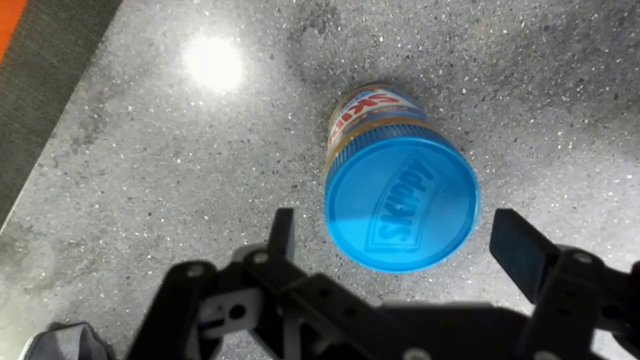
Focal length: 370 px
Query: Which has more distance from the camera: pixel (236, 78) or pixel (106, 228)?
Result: Pixel (106, 228)
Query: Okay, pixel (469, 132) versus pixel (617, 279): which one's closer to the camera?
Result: Pixel (617, 279)
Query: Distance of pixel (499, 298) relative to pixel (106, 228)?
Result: Approx. 0.371m
